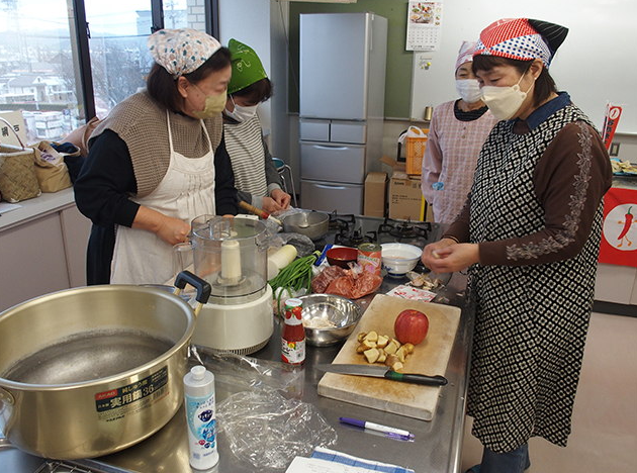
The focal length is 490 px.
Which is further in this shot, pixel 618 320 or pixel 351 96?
pixel 351 96

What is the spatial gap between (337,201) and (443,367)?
3854 millimetres

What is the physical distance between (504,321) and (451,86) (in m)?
3.66

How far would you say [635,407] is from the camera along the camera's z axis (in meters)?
2.55

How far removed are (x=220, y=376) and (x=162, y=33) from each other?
3.86 feet

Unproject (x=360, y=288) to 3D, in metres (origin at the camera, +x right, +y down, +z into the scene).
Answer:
(0.13, 0.16, 1.50)

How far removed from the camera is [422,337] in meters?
1.18

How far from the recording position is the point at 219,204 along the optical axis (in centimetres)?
200

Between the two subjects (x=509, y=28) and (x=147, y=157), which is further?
(x=147, y=157)

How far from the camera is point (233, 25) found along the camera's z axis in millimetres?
4748

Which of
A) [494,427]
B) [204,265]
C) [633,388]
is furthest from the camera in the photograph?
[633,388]

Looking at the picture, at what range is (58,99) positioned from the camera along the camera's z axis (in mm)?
3321

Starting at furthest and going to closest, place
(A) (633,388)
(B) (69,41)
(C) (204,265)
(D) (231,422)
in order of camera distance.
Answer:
(B) (69,41) > (A) (633,388) > (C) (204,265) > (D) (231,422)

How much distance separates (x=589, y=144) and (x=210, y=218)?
105 centimetres

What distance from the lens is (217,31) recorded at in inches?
188

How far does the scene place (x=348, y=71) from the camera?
174 inches

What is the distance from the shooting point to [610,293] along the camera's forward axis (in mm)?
3483

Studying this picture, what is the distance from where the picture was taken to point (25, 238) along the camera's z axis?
2492mm

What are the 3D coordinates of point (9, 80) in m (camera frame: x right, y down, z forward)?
(-1.91, -0.97, 3.00)

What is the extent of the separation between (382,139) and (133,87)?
8.13 ft

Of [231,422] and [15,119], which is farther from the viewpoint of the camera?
[15,119]

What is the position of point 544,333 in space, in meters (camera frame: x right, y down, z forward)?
(0.66, 0.28, 1.43)

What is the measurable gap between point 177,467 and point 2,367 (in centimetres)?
36
